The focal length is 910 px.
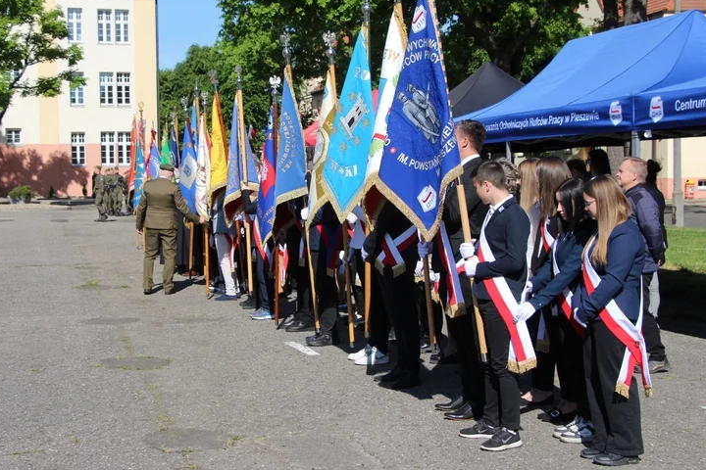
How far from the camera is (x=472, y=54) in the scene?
105ft

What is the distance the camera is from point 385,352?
8.61 meters

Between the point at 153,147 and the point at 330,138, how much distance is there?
9.65 m

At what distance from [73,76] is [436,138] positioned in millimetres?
41413

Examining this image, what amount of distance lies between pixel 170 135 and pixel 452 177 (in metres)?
16.0

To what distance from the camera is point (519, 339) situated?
5.82 m

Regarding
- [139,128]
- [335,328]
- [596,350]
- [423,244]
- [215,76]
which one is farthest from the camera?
[139,128]

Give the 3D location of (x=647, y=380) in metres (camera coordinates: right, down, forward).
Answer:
(1.85, 0.92, 5.75)

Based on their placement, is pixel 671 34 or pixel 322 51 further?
pixel 322 51

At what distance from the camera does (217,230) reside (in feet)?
41.7

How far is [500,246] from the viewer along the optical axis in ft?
19.2

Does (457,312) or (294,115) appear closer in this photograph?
(457,312)

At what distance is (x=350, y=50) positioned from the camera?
103ft

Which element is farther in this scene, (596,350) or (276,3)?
(276,3)

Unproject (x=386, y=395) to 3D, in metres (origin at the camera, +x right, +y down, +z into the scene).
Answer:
(0.27, 1.31, 7.40)

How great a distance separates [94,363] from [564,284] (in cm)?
478

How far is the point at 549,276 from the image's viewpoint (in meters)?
6.18

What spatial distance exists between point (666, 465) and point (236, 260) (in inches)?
333

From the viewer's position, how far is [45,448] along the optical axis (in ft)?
19.4

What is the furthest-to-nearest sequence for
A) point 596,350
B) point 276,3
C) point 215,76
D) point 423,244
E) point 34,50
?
point 34,50 → point 276,3 → point 215,76 → point 423,244 → point 596,350

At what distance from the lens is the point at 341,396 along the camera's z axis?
7.37 metres

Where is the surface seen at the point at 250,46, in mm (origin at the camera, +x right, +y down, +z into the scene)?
(-3636, -6697, 31980)

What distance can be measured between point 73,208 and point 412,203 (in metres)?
38.1
